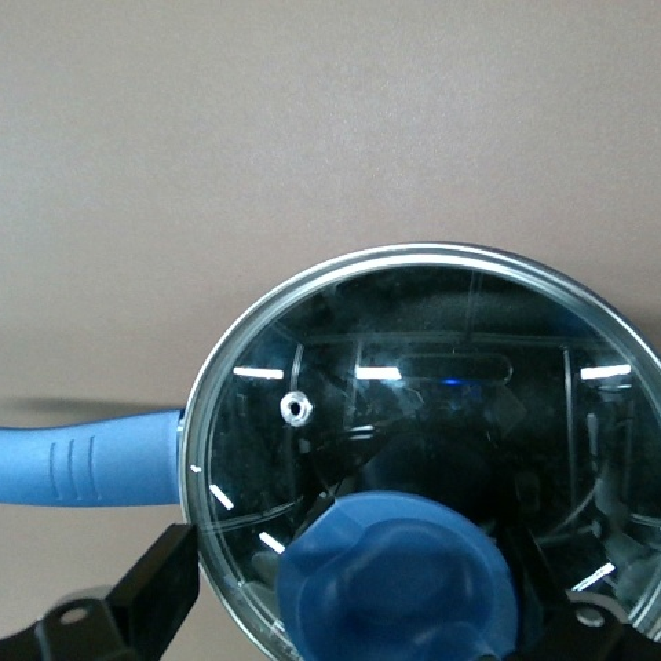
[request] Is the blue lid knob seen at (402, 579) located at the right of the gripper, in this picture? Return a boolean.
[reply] true
